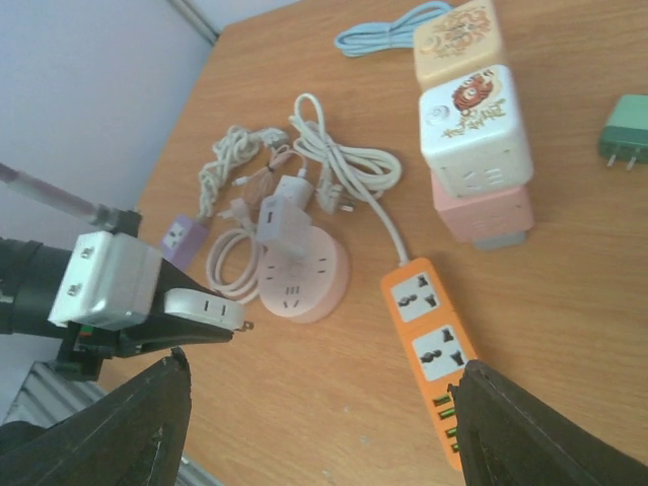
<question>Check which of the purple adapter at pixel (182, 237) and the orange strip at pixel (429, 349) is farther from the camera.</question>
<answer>The purple adapter.</answer>
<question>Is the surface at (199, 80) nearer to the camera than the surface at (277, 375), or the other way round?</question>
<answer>The surface at (277, 375).</answer>
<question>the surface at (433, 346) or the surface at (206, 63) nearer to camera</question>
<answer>The surface at (433, 346).</answer>
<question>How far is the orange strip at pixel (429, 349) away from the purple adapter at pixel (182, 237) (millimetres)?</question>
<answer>373 millimeters.</answer>
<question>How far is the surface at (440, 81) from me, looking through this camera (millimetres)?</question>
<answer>265 millimeters.</answer>
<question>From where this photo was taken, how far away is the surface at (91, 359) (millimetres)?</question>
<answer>236 millimeters.</answer>
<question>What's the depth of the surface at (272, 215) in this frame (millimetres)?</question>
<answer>389 millimeters.</answer>
